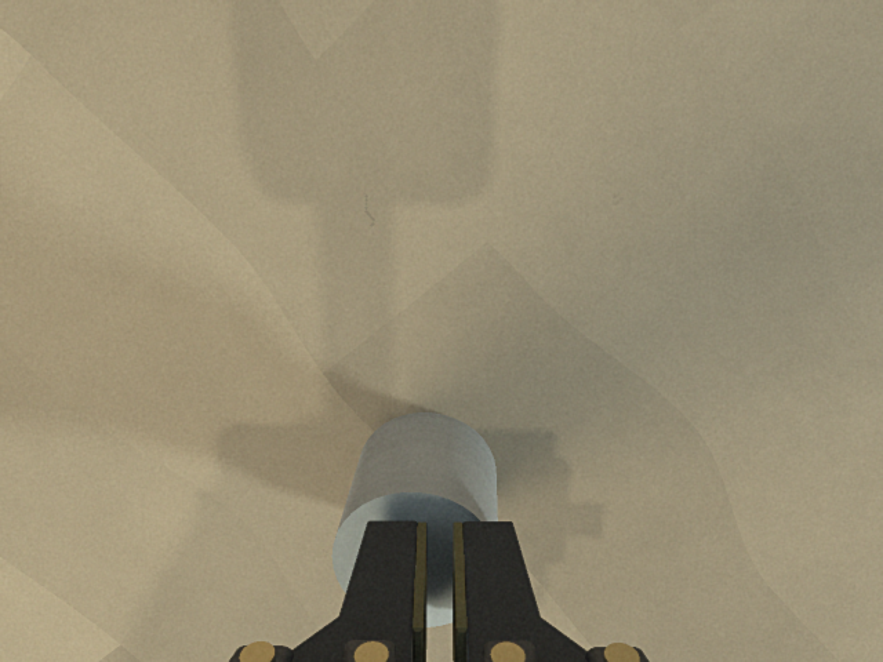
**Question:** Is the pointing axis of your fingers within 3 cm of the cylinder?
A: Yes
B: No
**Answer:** A: Yes

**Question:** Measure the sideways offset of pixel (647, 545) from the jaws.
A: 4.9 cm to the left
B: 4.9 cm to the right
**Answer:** B: 4.9 cm to the right

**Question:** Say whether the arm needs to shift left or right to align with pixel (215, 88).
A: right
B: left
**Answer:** B: left

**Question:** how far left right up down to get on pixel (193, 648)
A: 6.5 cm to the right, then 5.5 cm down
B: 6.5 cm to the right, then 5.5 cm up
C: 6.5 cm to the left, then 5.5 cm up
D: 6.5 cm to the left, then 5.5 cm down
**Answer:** D: 6.5 cm to the left, then 5.5 cm down

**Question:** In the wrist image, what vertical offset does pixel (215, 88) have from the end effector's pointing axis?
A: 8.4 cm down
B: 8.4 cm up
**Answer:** B: 8.4 cm up

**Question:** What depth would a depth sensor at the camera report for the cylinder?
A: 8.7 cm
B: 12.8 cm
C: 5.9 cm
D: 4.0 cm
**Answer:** B: 12.8 cm

